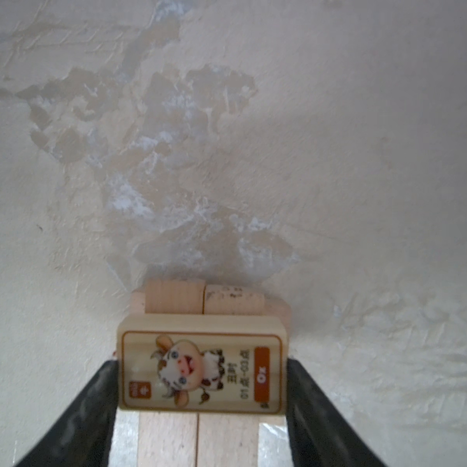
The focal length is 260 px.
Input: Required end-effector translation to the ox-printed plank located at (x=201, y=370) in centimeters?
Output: 0.1 cm to the right, 0.6 cm up, 0.1 cm back.
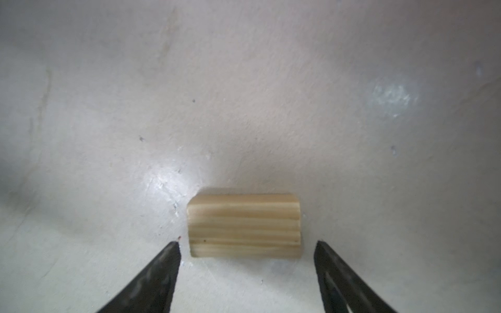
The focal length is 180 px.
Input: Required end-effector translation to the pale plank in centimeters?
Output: 0.0 cm to the left, 1.4 cm up, 0.6 cm forward.
